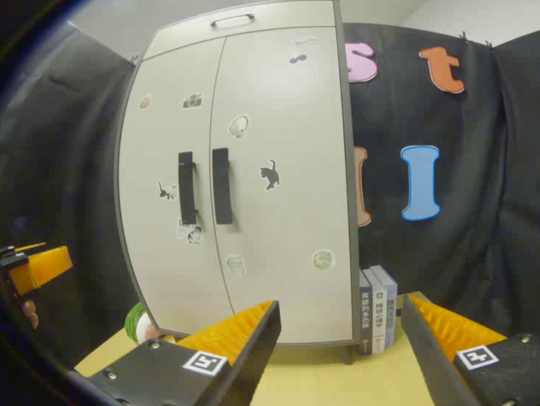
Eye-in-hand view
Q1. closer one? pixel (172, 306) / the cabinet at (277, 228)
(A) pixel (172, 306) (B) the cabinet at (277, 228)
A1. B

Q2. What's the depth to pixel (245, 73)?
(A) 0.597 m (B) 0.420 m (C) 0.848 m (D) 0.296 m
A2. B

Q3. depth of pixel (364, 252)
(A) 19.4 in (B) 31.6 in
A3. B

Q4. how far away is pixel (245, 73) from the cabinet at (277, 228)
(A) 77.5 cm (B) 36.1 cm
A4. B

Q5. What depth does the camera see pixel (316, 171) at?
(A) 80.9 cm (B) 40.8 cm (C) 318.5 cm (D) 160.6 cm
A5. B

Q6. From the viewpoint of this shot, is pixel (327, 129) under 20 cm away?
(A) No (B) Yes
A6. A

